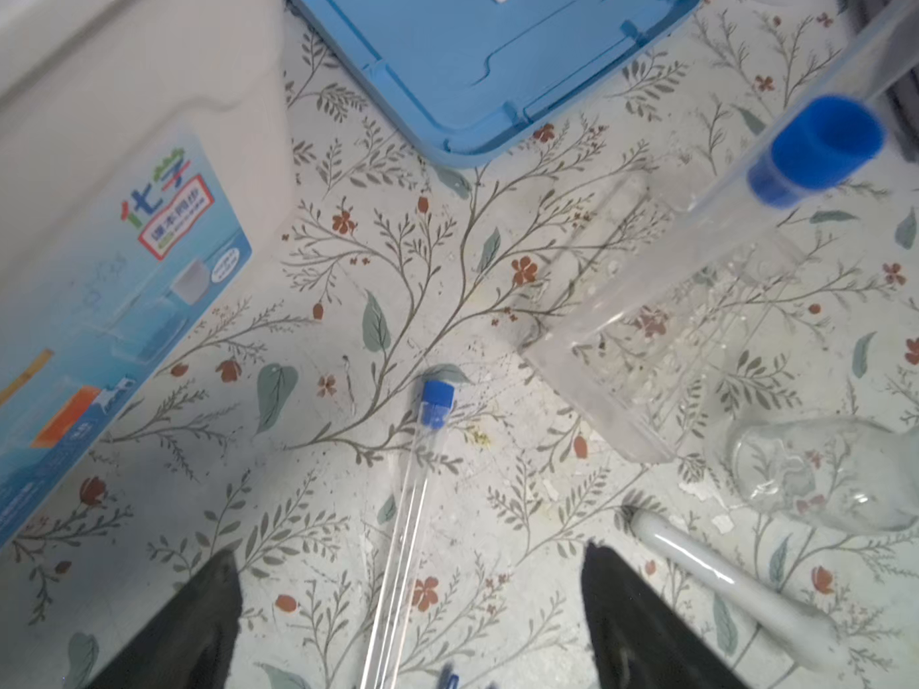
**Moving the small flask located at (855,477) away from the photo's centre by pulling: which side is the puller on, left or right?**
right

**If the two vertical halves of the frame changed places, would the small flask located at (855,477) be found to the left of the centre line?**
yes

